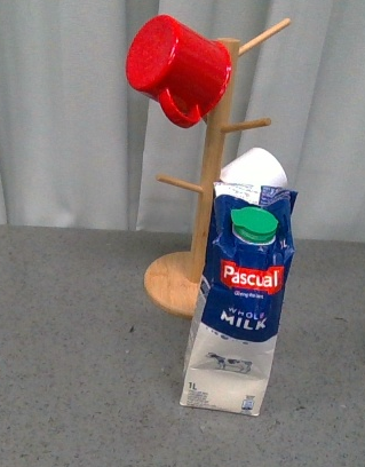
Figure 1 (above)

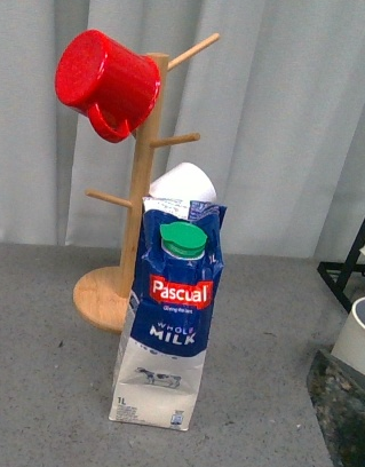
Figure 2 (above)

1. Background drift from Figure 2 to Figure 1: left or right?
right
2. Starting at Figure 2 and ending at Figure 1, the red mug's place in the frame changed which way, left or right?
right
